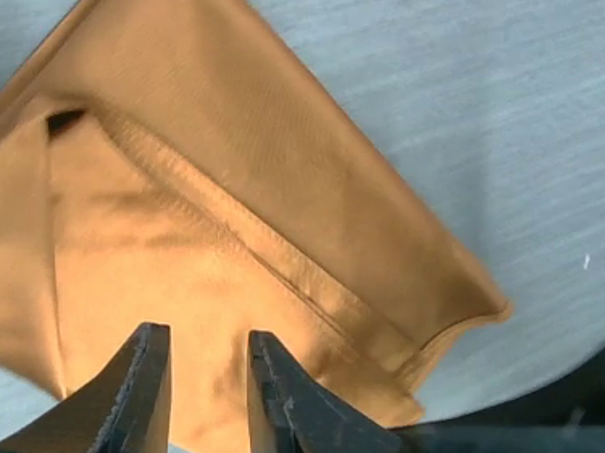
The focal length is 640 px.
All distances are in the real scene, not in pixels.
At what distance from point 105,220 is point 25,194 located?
31 mm

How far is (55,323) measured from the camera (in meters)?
0.22

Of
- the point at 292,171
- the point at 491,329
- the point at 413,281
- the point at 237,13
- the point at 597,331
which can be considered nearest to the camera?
the point at 237,13

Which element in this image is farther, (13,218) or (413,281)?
(413,281)

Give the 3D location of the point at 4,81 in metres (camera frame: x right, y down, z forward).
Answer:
(-0.094, -0.046, 0.193)

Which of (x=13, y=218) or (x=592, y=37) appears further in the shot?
(x=592, y=37)

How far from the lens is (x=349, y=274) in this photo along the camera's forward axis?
28.9cm

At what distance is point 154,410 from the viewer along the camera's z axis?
10.3 centimetres

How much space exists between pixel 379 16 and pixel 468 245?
0.412 feet

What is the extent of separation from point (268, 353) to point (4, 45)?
0.14 metres

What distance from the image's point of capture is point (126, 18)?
0.21 m

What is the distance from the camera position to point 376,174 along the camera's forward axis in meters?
0.28

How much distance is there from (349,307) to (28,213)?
0.15 metres

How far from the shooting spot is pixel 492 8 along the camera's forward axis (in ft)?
0.95

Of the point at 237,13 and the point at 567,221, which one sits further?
the point at 567,221

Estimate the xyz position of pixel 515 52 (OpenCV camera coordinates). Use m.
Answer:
(0.095, -0.079, 0.305)

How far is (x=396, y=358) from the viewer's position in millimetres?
323

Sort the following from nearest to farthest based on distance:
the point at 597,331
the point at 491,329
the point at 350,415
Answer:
the point at 350,415 < the point at 491,329 < the point at 597,331

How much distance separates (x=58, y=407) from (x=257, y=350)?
43mm

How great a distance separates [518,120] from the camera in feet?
1.05

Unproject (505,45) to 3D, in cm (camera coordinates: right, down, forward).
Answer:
(9.0, -8.0, 30.1)

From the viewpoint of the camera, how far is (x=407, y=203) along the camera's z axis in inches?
11.55
